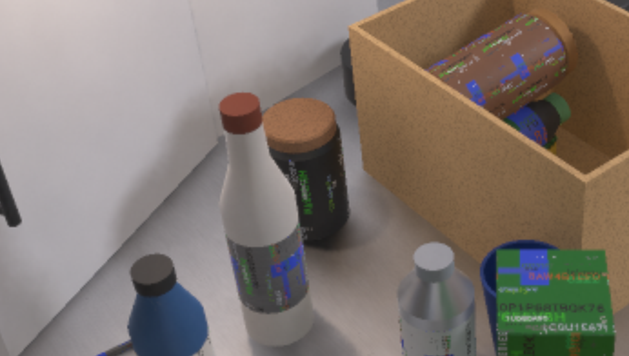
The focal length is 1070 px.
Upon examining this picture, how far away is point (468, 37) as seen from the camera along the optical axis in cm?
106.4

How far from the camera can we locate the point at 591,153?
1.055 m

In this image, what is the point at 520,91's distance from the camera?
3.126ft

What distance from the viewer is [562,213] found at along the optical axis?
31.96 inches

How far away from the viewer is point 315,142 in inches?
36.79

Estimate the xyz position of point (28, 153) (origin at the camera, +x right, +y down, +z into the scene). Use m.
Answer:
(-0.231, -0.020, 0.883)

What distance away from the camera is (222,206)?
0.836m

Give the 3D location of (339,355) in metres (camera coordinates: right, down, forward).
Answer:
(0.021, 0.148, 0.895)

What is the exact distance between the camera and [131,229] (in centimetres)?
103.7

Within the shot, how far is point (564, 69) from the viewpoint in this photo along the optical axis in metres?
0.974

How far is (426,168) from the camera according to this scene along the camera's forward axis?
966 millimetres
